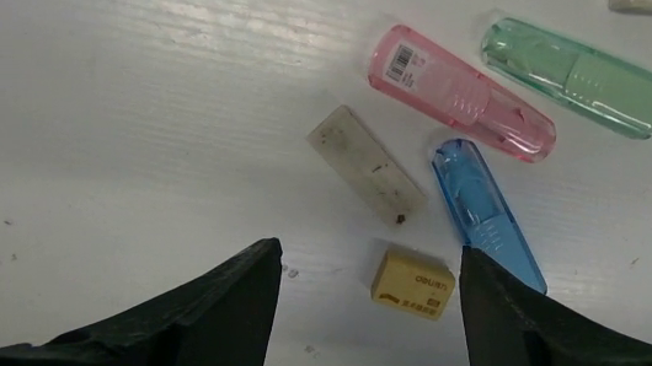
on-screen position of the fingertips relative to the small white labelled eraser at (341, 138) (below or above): Below.
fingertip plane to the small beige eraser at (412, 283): 2.4cm.
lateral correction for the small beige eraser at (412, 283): Right.
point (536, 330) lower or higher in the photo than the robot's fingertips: Lower.
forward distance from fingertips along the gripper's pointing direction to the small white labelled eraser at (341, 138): 6.0cm.
